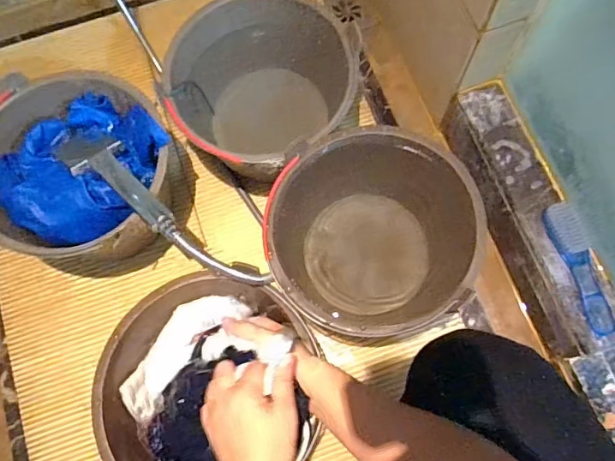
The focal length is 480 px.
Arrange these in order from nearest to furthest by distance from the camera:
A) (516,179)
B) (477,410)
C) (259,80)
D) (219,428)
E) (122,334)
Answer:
(477,410) → (219,428) → (122,334) → (516,179) → (259,80)

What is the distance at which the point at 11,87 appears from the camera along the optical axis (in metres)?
0.702

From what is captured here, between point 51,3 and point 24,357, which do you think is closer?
point 24,357

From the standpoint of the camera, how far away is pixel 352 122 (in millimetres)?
895

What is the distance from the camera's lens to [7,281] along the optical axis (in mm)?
792

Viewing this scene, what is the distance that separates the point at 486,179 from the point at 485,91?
0.139m

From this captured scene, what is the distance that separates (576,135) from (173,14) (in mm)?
770

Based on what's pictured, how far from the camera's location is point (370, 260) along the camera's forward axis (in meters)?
0.759

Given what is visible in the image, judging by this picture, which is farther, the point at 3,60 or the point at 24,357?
the point at 3,60

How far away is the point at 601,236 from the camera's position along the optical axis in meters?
0.666

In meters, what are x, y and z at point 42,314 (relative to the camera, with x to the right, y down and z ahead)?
(-0.434, 0.140, 0.780)

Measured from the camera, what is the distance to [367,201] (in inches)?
30.59

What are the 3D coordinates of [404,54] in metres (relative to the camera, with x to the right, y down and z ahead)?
(0.174, -0.312, 0.890)

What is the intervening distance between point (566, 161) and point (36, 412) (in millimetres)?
876

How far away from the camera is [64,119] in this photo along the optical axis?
29.03 inches

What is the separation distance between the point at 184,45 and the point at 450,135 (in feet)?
1.507

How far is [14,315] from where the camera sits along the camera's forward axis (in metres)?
0.778

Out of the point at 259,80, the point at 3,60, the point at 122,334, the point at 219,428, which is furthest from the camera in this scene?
the point at 3,60

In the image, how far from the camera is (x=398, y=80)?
923mm

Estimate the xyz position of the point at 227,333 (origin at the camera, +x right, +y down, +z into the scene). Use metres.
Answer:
(-0.095, 0.123, 0.561)

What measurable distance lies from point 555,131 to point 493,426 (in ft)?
1.524

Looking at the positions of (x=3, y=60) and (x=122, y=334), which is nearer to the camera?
(x=122, y=334)

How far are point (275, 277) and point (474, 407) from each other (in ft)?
0.938
